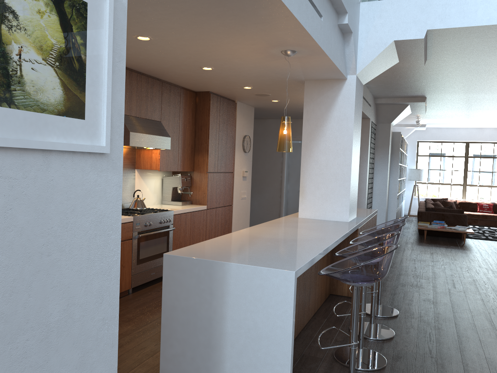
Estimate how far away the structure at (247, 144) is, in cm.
740.0
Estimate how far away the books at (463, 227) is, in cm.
962.5
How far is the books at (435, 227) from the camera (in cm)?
952.7
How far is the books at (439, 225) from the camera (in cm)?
987.2
